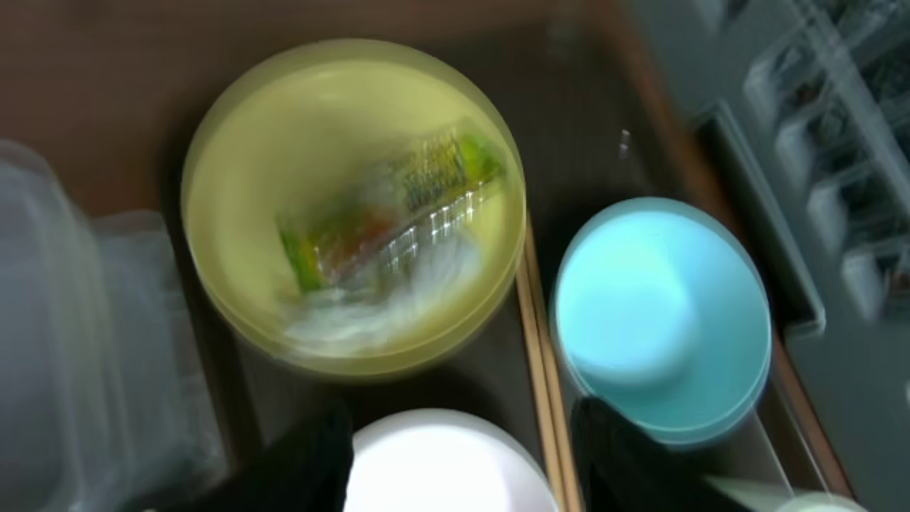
Can you see if the glossy light blue bowl located at (661,313) is left of the fingertips? Yes or no?

no

Say the move that gets the fingers lined up with the round yellow plate located at (228,157).

12.7cm to the left / 1.1cm up

Checking alignment with the crinkly green-and-yellow wrapper located at (384,214): does the arm go left or right?

left

If the gripper moves 10cm in the direction it points, is it still short of the round yellow plate located at (228,157), or not? Yes or no?

yes

Robot, how far forward along the gripper's pointing direction is the glossy light blue bowl located at (661,313) from your fingertips?

16.8cm

What's the distance from my viewpoint to the crinkly green-and-yellow wrapper located at (384,214)?

25.4cm

